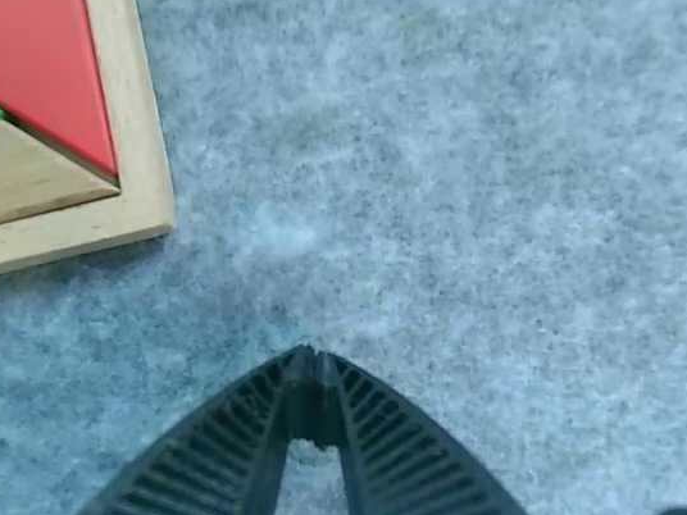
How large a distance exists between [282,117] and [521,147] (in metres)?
0.059

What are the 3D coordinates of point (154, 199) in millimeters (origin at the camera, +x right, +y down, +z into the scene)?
(-43, -13, 133)

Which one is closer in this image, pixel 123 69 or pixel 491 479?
pixel 491 479

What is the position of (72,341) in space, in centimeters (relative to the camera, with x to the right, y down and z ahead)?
(-6.4, 2.0, 13.8)

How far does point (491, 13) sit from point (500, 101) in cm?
2.3

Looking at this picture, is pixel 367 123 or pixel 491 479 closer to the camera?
pixel 491 479

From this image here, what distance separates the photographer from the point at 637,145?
0.138 metres

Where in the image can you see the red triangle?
(17, 36)

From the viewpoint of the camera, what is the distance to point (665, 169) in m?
0.137

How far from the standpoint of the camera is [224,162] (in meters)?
0.143

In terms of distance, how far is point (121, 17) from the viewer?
140mm

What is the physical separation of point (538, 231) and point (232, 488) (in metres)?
0.090

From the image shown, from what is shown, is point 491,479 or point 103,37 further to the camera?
point 103,37

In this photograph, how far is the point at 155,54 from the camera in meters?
0.148

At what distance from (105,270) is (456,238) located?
8.5cm

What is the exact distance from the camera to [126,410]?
136mm

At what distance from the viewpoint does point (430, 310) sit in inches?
5.34

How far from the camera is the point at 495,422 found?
0.132m
